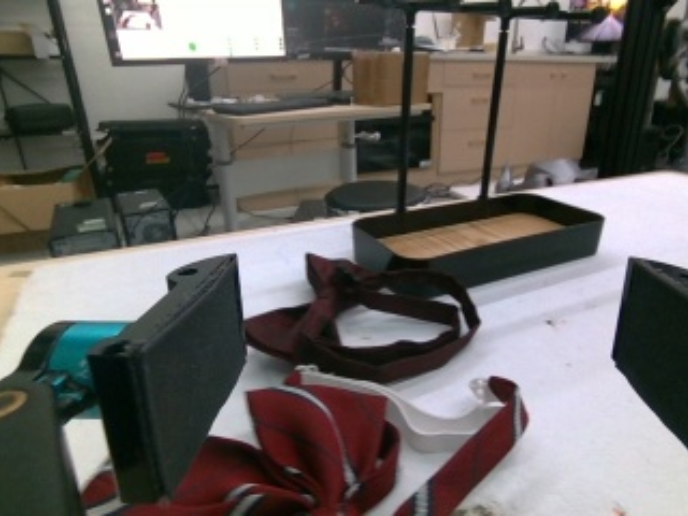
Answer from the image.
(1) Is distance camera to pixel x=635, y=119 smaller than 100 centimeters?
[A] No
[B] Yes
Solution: [A] No
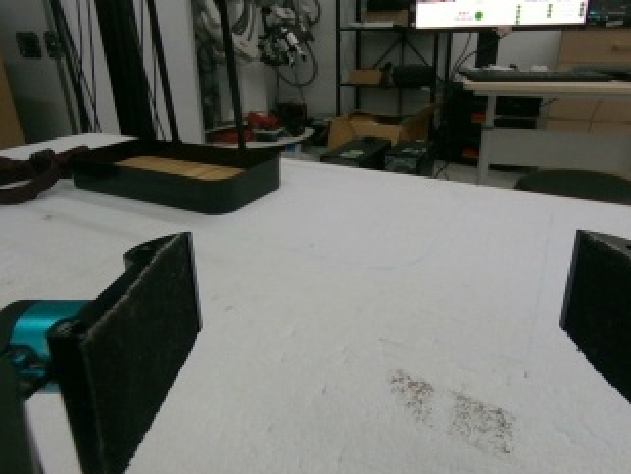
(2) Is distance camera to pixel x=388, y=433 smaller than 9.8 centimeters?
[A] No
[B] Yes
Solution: [A] No
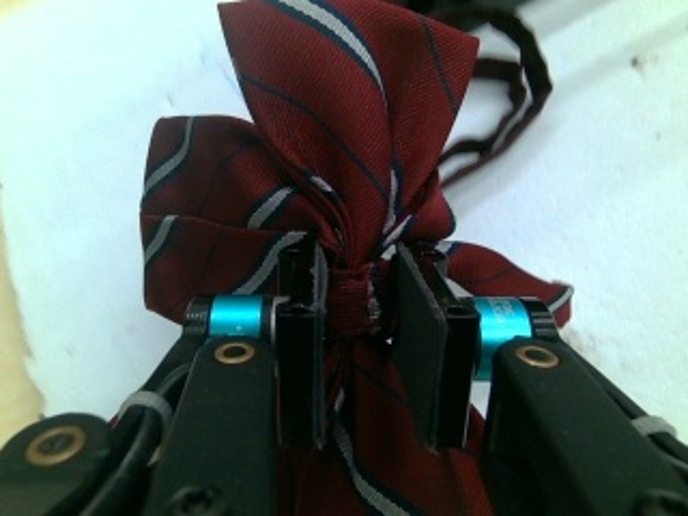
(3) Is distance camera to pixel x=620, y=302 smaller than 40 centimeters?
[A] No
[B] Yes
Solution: [B] Yes
